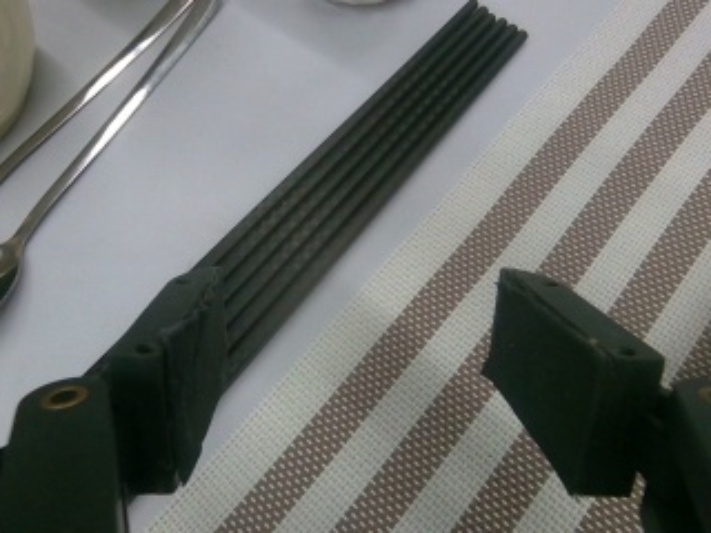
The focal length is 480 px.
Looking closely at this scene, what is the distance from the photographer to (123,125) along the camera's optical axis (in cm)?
17.9

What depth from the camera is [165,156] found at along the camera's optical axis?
0.567ft

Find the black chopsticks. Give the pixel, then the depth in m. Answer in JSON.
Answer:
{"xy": [345, 189], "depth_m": 0.162}

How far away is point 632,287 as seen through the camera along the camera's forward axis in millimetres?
150

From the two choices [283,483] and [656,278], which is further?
[656,278]

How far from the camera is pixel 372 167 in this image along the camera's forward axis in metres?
0.17

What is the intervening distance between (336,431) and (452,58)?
13.9 cm

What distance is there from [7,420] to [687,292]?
206 mm

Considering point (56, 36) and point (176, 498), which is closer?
point (176, 498)

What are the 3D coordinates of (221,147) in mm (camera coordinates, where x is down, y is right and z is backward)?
(-44, -49, -174)

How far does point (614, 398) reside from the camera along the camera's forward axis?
2.70 inches

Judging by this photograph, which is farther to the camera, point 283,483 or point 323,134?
point 323,134

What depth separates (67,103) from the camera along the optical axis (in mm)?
183

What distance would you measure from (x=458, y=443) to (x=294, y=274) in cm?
6.7

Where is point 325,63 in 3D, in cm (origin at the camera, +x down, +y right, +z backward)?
(-7.9, -1.2, -18.7)

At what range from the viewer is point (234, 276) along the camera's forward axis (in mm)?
151

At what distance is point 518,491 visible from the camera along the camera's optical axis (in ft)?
0.42

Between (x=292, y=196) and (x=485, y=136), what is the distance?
0.232 ft
